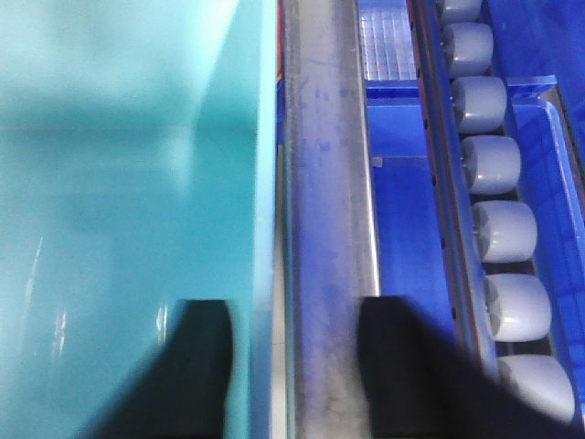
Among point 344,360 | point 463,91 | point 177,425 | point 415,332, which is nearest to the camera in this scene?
point 177,425

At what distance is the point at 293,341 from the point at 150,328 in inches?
2.92

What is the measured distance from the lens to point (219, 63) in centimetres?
22.7

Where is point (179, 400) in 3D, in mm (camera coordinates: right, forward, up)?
(-19, 78, -33)

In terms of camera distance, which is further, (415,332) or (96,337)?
(96,337)

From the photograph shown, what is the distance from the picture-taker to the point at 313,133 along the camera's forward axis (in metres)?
0.223

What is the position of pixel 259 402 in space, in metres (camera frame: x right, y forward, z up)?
(-0.008, 0.112, -0.049)

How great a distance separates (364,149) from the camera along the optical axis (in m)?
0.221

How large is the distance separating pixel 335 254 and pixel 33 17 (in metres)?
0.178

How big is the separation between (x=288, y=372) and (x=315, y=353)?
0.045 feet

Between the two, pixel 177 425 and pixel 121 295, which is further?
pixel 121 295

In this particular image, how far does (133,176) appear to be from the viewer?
0.228m

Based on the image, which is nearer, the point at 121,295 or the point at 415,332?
the point at 415,332

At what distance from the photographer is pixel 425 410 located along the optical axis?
0.079 m

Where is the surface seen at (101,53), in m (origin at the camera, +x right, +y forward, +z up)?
(-0.097, 0.232, 0.077)

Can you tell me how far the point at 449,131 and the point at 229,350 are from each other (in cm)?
19.7

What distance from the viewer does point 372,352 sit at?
9.8 cm

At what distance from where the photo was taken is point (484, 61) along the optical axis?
0.833 feet

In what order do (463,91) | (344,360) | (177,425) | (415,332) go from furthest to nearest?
(463,91) → (344,360) → (415,332) → (177,425)

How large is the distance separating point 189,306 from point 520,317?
165mm

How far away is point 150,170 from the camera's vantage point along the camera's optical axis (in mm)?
229

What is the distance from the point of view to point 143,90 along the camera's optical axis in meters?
0.236
